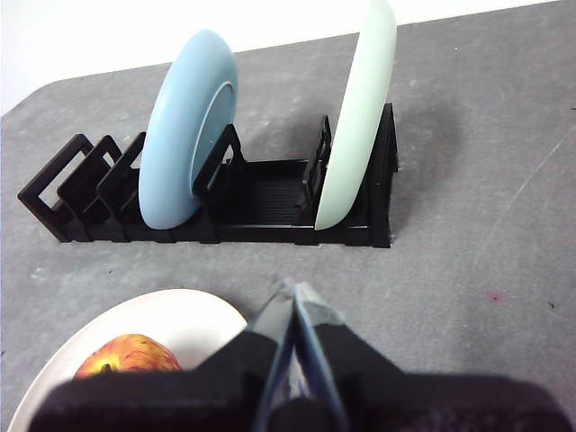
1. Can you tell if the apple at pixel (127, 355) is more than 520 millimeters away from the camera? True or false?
false
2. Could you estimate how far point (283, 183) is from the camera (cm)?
46.6 centimeters
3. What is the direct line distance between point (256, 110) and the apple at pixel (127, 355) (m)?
0.418 meters
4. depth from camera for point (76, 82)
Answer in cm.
89.4 centimeters
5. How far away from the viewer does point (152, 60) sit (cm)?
84.6 centimeters
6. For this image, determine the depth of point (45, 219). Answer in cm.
46.7 centimeters
